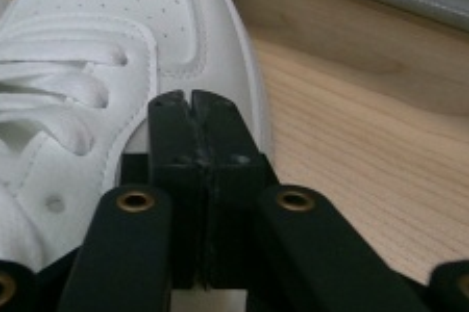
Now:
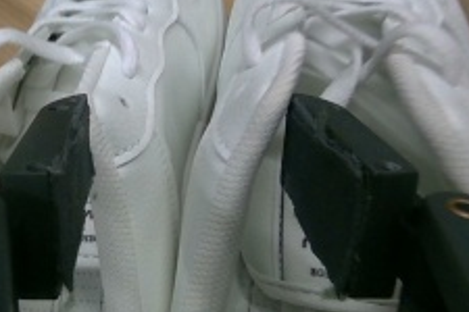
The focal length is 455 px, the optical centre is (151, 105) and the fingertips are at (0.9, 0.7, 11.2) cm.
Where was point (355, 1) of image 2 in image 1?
[39, 89]
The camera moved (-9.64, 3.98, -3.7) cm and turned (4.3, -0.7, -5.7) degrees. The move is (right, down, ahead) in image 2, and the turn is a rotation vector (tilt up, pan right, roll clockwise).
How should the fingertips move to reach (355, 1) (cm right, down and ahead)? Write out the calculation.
In image 1: (39, 89)
Lens distortion: small
Without the rotation = (39, 89) rotated by (-4.3, 0.7, 5.7) degrees = (45, 112)
Disparity in x = 45 - 355 = -310 px
Pixels from centre = 45 - 151 = -106 px
Depth = (focal length · move right - pixels from centre · move ahead) / disparity = (455 · (-9.64) - (-106) · (-3.7)) / (-310) = (-4386.2 - 392.2) / (-310) = -4778.4 / (-310) = 15.4 cm
Right of the camera = (x - centre x) · depth / focal length = (355 - 151) · 15.4 / 455 = 6.9 cm
Down from the camera = (y - centre y) · depth / focal length = (1 - 105) · 15.4 / 455 = -3.5 cm
Offset = (right, down, depth) - fingertips = (6.9, -3.5, 15.4) - (0.9, 0.7, 11.2) = (6.0, -4.2, 4.2) cm
Between the fingers? no
